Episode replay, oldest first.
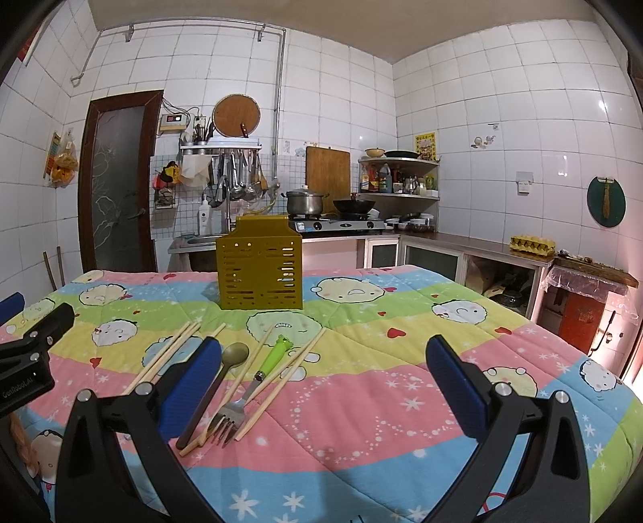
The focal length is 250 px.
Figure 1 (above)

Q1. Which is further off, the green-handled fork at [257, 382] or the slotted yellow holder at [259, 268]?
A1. The slotted yellow holder.

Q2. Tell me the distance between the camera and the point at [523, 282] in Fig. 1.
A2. About 47.2 inches.

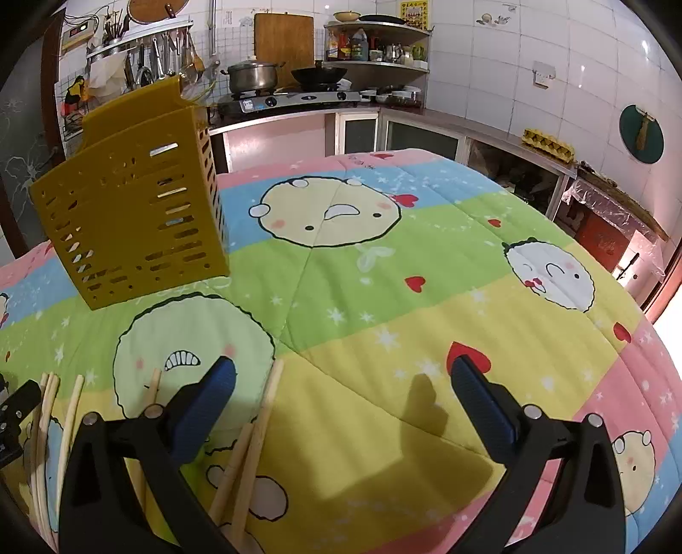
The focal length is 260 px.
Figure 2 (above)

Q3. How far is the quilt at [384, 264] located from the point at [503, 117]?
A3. About 69.5 inches.

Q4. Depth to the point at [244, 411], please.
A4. About 4.6 inches.

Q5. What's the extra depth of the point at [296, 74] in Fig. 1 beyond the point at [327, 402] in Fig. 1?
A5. About 57.9 inches.

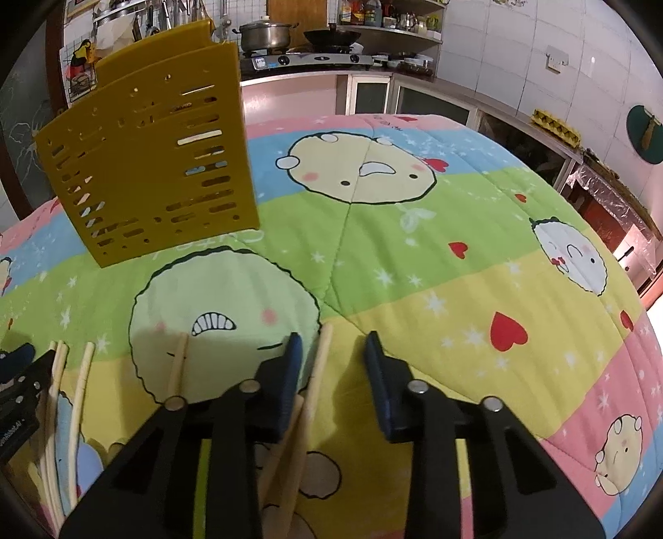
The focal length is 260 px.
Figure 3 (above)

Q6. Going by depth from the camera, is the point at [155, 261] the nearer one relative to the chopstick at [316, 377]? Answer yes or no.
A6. No.

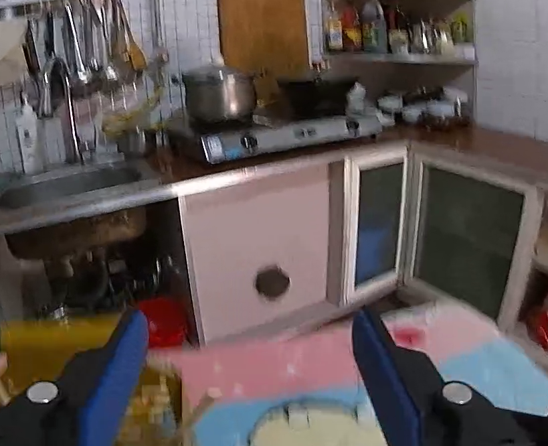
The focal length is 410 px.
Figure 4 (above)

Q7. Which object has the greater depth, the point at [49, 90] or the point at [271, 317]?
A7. The point at [271, 317].

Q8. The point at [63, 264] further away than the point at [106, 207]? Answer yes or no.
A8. Yes.

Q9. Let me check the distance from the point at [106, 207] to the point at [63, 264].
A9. About 25.8 inches.

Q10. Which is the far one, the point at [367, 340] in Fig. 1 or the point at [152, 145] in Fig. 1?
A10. The point at [152, 145] in Fig. 1.

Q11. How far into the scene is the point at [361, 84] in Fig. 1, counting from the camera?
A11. About 79.0 inches.

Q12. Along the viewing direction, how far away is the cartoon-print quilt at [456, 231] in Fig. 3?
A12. About 6.7 inches.

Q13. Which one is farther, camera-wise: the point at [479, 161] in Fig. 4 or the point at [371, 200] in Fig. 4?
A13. The point at [371, 200] in Fig. 4.

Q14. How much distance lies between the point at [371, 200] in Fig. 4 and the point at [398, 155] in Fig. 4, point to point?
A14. About 8.0 inches.

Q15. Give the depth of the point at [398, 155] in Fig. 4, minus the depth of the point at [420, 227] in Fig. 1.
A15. -17.6 inches.

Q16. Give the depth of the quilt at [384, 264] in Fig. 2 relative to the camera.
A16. About 7.6 inches.

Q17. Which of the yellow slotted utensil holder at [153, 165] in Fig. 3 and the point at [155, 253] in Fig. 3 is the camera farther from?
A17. The point at [155, 253] in Fig. 3.

